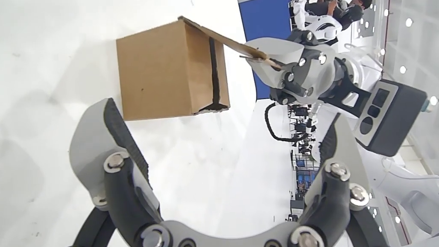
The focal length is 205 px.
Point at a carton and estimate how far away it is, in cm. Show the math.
Position in the image: (164, 78)
Opposite edges: (188, 19), (198, 114)
Apparent span = sqrt((198 - 188)**2 + (114 - 19)**2) = 96 px
Physical span ~ 8.0 cm
Distance = focal length * physical span / apparent span = 205 * 8.0 / 96 = 17.1 cm
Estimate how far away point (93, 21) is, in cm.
17.4
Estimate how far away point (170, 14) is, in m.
0.283
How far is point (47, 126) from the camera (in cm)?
13.7
